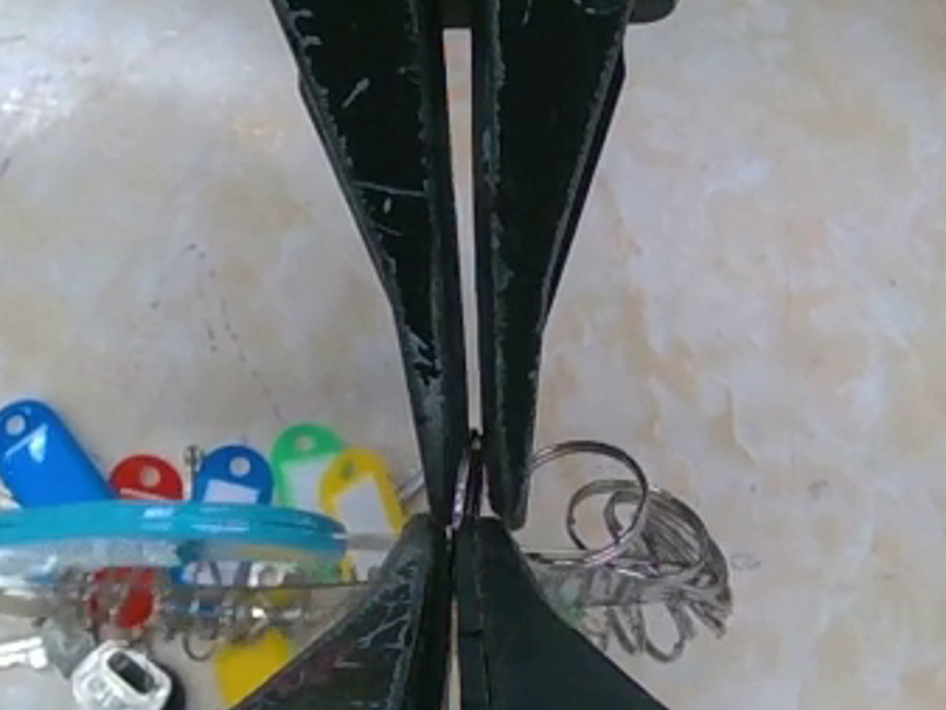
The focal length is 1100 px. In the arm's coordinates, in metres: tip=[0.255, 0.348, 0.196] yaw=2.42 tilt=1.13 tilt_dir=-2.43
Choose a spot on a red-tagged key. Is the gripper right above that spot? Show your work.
Red-tagged key: pixel (138, 478)
Spot straight below the gripper: (299, 601)
Gap right in the image ≈ -0.047 m
Gap up in the image ≈ 0.034 m
Image right, in the arm's axes = (cos(yaw), sin(yaw)) = (cos(2.42), sin(2.42)) = (-0.751, 0.661)
Image up, in the arm's axes = (-sin(yaw), cos(yaw)) = (-0.661, -0.751)
Move = gap right * image right + gap up * image up = -0.047 * (-0.751, 0.661) + 0.034 * (-0.661, -0.751) = (0.013, -0.057) m
New position = tip + move = (0.255, 0.348) + (0.013, -0.057) = (0.268, 0.291) m
Length of the move = sqrt(0.013^2 + (-0.057)^2) = 0.058 m
Lined up (within 0.02 m)? 0.058 >= 0.02, so no
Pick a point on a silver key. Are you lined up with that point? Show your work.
Silver key: pixel (119, 683)
Spot straight below the gripper: (299, 601)
Gap right in the image ≈ -0.048 m
Gap up in the image ≈ -0.022 m
Image right, in the arm's axes = (cos(yaw), sin(yaw)) = (cos(2.42), sin(2.42)) = (-0.751, 0.661)
Image up, in the arm's axes = (-sin(yaw), cos(yaw)) = (-0.661, -0.751)
Move = gap right * image right + gap up * image up = -0.048 * (-0.751, 0.661) + (-0.022) * (-0.661, -0.751) = (0.051, -0.015) m
New position = tip + move = (0.255, 0.348) + (0.051, -0.015) = (0.306, 0.333) m
Length of the move = sqrt(0.051^2 + (-0.015)^2) = 0.053 m
Lined up (within 0.02 m)? 0.053 >= 0.02, so no
